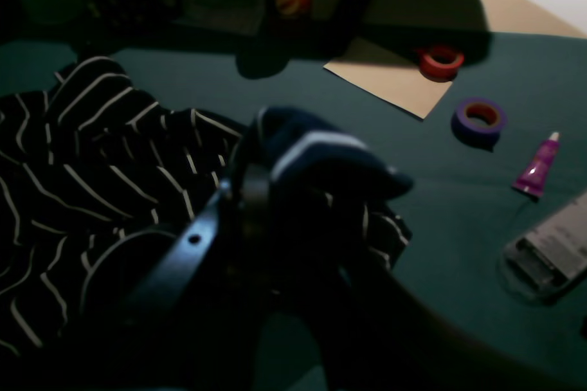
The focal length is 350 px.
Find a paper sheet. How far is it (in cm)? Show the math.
Position in the image: (391, 76)
Edges: (345, 53), (438, 101)
Size in the image = sqrt((438 - 345)**2 + (101 - 53)**2) = 105 px
True size ~ 12.9 cm
Depth = focal length * true size / size in the image = 350 * 12.9 / 105 = 43.0 cm
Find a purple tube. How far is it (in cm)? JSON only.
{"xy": [537, 164], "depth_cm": 35.9}
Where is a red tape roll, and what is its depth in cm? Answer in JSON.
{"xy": [439, 61], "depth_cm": 44.0}
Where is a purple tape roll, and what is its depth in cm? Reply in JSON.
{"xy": [478, 118], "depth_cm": 39.5}
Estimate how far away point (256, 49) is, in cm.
45.3
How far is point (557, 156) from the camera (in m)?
0.372
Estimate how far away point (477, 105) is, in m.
0.391
